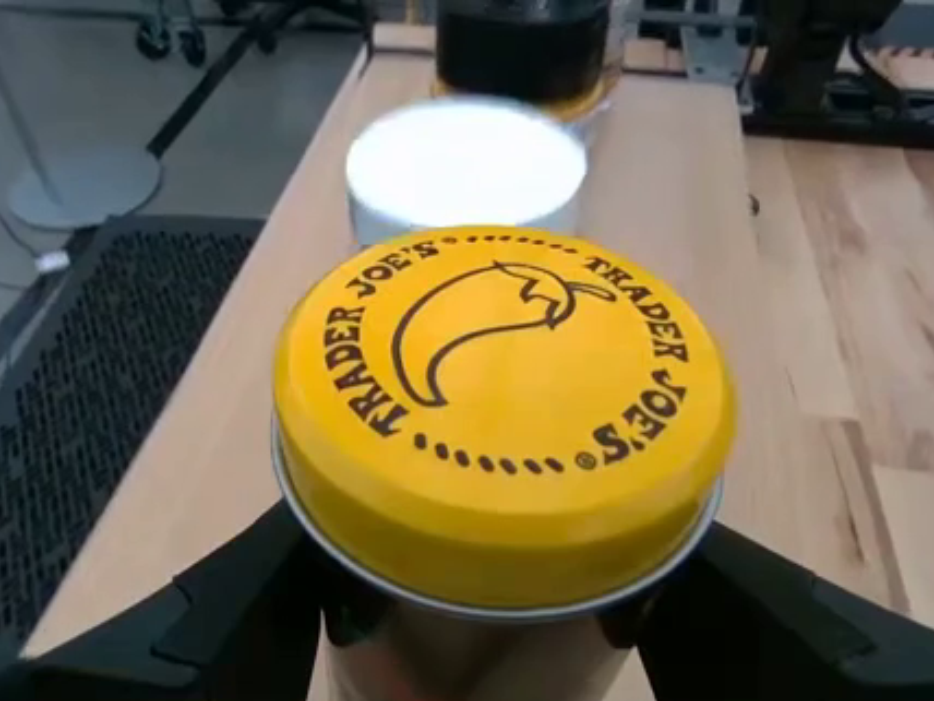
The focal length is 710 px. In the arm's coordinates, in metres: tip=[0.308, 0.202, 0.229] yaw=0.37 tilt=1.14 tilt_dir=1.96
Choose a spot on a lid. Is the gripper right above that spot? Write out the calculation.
Lid: at (505, 396)
Where the gripper would land: (481, 524)
Error right in the image ≈ 0.001 m
Error up in the image ≈ -0.017 m (measured parallel to the ground, though from here the point appears above the landing spot)
Image right, in the arm's axes = (cos(yaw), sin(yaw)) = (cos(0.37), sin(0.37)) = (0.932, 0.362)
Image up, in the arm's axes = (-sin(yaw), cos(yaw)) = (-0.362, 0.932)
Move = error right × image right + error up × image up = 0.001 × (0.932, 0.362) + (-0.017) × (-0.362, 0.932) = (0.007, -0.015) m
New position = tip + move = (0.308, 0.202) + (0.007, -0.015) = (0.315, 0.187) m
Distance to move = √(0.007² + (-0.015)²) = 0.017 m
Lined up (within 0.02 m)? 0.017 < 0.02, so yes
